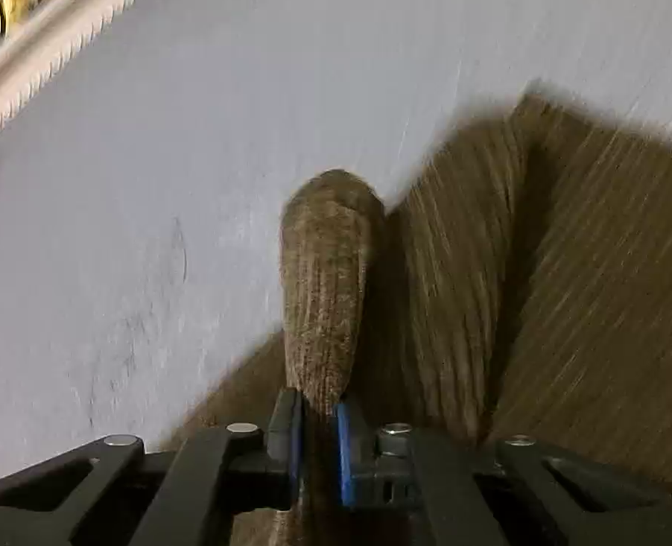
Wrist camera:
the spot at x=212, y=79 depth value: 56.3 cm.
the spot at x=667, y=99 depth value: 25.0 cm.
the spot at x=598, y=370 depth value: 18.9 cm.
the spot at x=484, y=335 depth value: 17.1 cm.
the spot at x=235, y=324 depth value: 31.3 cm.
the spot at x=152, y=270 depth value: 39.3 cm.
